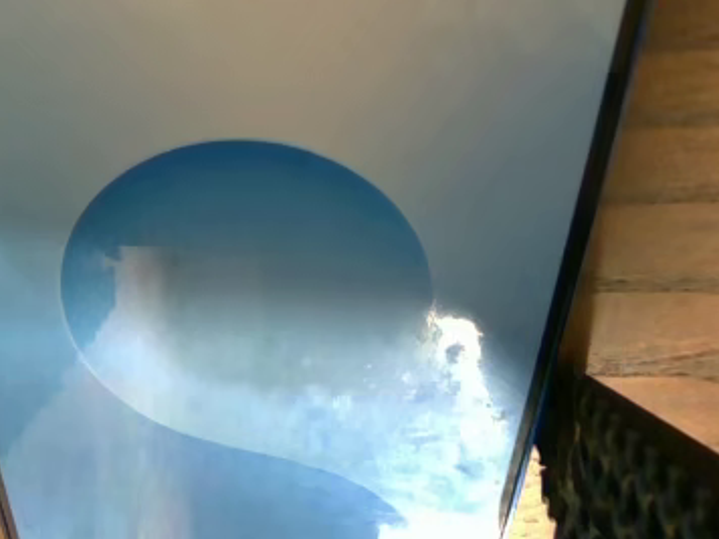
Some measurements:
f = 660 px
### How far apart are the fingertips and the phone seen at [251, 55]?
Estimated at 5.4 centimeters.

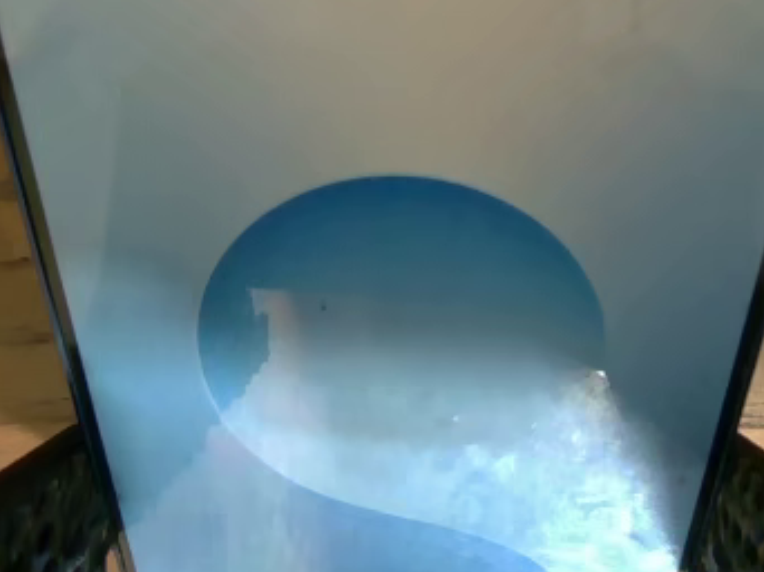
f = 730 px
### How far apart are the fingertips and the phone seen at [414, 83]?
Estimated at 5.5 centimeters.

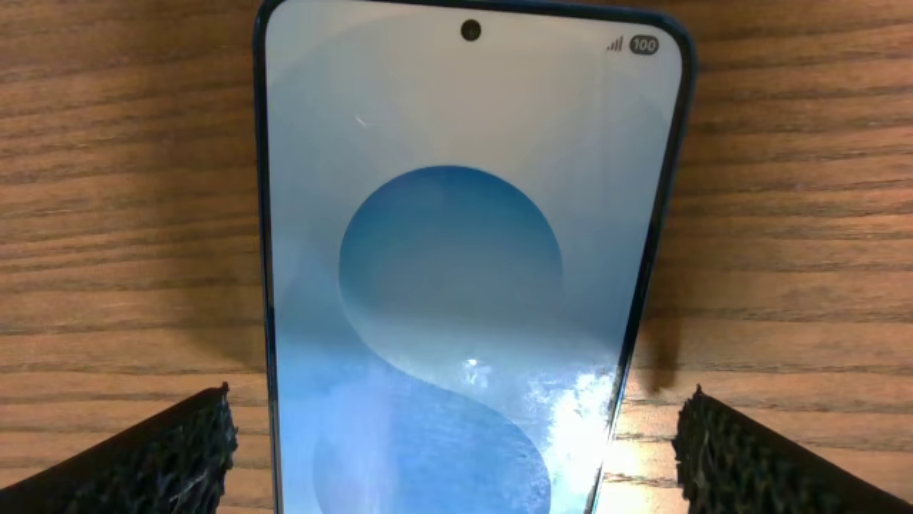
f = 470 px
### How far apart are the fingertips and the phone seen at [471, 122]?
Estimated at 5.9 centimeters.

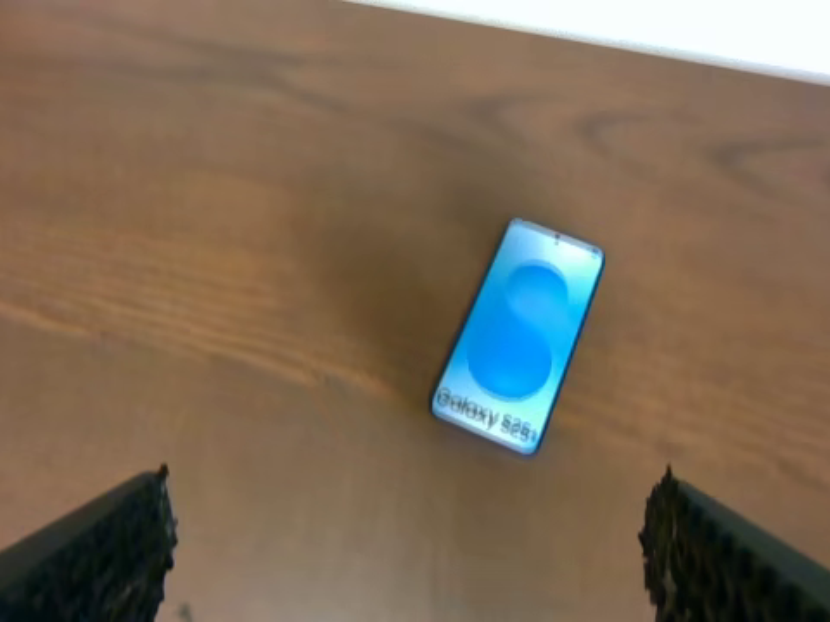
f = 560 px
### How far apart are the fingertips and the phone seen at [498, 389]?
Estimated at 27.6 centimeters.

